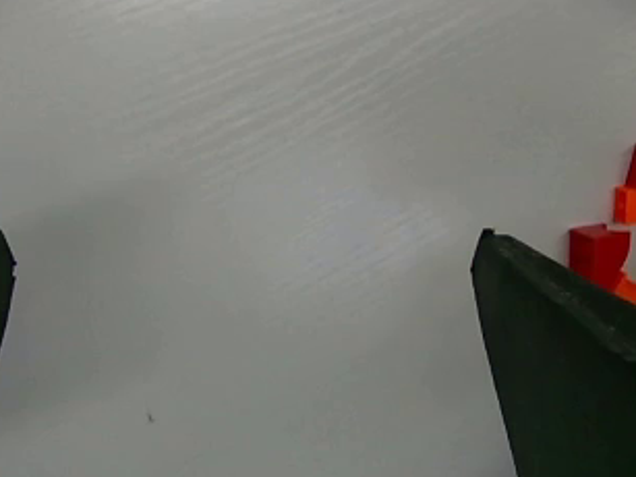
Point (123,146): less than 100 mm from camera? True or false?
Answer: false
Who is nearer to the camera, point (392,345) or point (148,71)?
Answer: point (148,71)
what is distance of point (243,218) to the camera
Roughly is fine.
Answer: 292 mm
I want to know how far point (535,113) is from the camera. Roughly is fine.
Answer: 331 mm
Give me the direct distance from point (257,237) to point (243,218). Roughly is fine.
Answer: 9 mm
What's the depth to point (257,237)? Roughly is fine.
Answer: 296 mm
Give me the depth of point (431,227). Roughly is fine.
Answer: 325 mm
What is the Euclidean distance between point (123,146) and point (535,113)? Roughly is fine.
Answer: 167 mm
